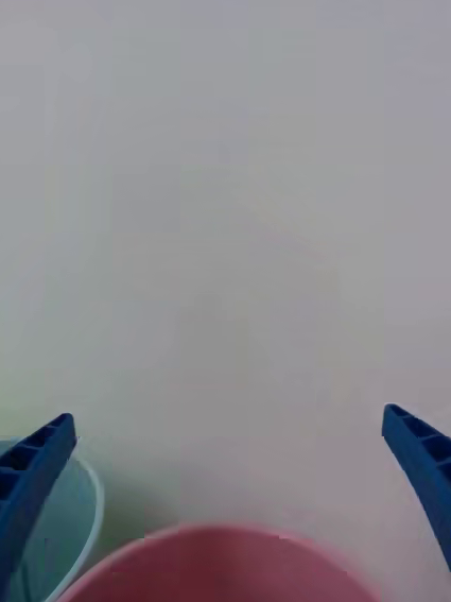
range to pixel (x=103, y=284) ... 11.9 in
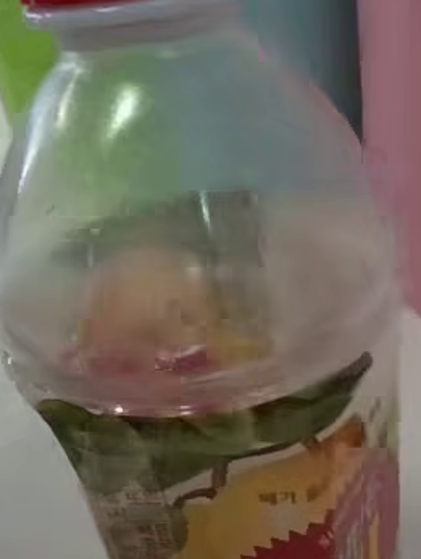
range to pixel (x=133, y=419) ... 3.3 in
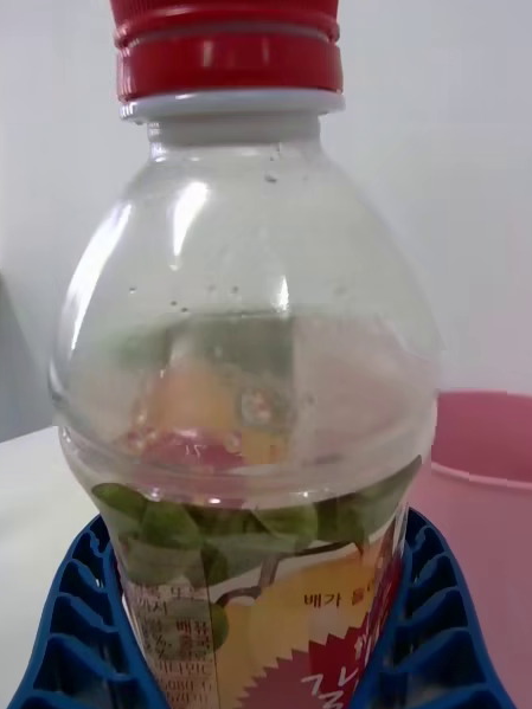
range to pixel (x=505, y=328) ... 18.3 in
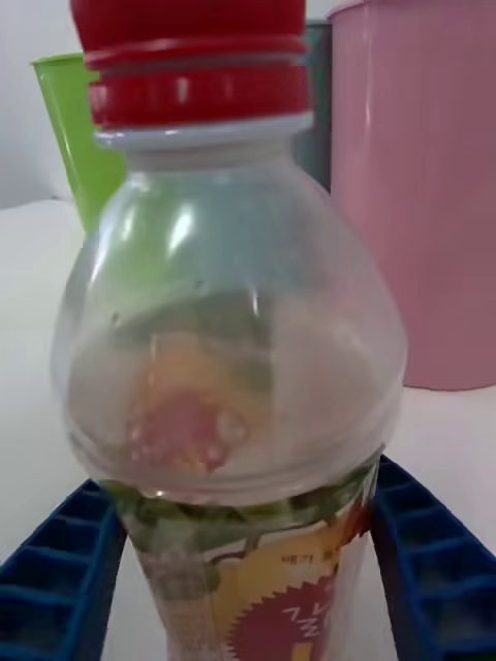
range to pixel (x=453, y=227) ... 8.9 in
